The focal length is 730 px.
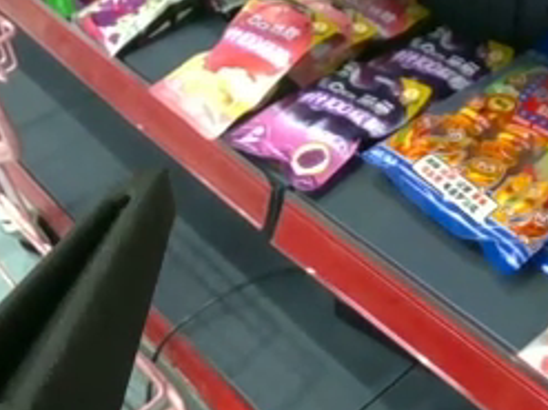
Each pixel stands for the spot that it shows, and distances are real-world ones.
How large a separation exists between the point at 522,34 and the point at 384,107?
0.17 metres

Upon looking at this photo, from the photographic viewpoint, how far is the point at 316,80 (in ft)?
2.27

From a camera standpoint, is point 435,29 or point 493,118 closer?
point 493,118

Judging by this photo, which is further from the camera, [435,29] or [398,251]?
[435,29]

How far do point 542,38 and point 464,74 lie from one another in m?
0.08

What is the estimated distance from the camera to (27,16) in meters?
0.92

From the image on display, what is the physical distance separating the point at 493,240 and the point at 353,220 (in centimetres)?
11.3

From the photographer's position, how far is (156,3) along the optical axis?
31.24 inches

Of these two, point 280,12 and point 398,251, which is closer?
point 398,251

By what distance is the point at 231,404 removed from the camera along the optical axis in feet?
3.10

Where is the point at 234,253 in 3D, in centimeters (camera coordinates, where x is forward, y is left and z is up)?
(109.2, 5.0, -7.3)

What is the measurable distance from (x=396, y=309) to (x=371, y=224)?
0.228ft

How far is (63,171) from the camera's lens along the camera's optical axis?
129.0cm

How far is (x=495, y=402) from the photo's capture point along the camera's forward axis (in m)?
0.46

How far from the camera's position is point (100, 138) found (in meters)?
1.33

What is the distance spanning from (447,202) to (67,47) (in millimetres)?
502

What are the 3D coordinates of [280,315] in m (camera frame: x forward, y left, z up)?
(1.004, -0.015, -0.152)

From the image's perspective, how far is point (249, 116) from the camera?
67.1 cm

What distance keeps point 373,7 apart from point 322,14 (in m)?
0.06

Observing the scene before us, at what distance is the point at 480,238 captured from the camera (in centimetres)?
49.2

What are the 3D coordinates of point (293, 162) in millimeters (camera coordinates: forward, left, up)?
(593, -20, 33)
